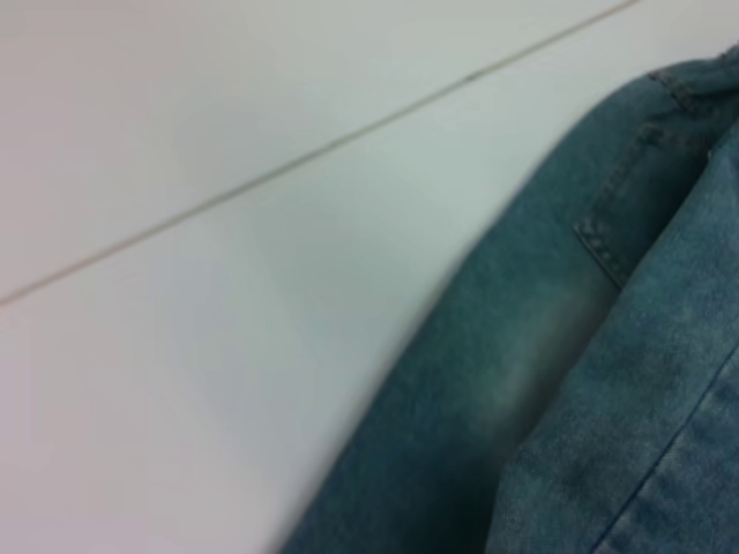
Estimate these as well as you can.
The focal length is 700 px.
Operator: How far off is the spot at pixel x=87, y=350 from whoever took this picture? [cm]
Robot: The spot at pixel x=87, y=350 is at a depth of 28.7 cm.
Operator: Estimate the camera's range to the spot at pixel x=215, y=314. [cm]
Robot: Looking through the camera, the spot at pixel x=215, y=314 is about 30.5 cm away.
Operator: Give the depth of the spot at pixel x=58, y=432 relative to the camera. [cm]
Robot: The spot at pixel x=58, y=432 is at a depth of 26.5 cm.
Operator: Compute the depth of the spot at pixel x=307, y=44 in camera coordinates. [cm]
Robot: The scene depth at the spot at pixel x=307, y=44 is 43.2 cm.
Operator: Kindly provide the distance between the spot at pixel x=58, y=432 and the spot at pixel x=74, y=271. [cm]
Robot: The real-world distance between the spot at pixel x=58, y=432 and the spot at pixel x=74, y=271 is approximately 7.7 cm.
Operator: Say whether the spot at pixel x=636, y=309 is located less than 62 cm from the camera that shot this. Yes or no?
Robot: Yes.
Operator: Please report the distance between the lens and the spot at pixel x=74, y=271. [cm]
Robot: Relative to the camera, the spot at pixel x=74, y=271 sits at a depth of 31.0 cm.
